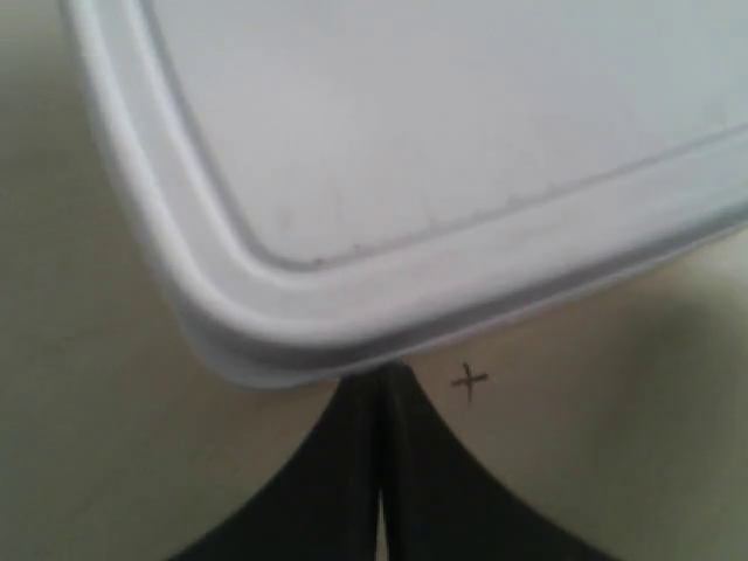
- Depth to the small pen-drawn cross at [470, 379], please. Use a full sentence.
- The small pen-drawn cross at [470, 379] has a depth from the camera of 14.8 cm.
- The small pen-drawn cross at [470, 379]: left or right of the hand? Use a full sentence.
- The side of the gripper that the small pen-drawn cross at [470, 379] is on is the right.
